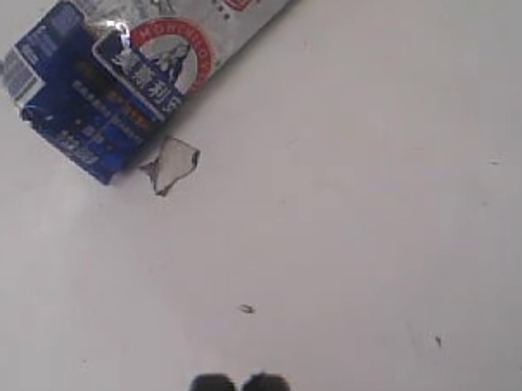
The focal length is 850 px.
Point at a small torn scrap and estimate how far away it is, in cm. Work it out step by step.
Pixel: (178, 161)
Opposite edges: (152, 183), (188, 146)
Span in pixels = √((188 − 152)² + (183 − 146)²) = 52 px
Real span ≈ 1.8 cm
Depth = focal length × real span / span in pixels = 850 × 1.8 / 52 = 29.4 cm
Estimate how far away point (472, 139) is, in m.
0.242
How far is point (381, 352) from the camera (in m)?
0.226
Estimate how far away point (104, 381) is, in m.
0.270
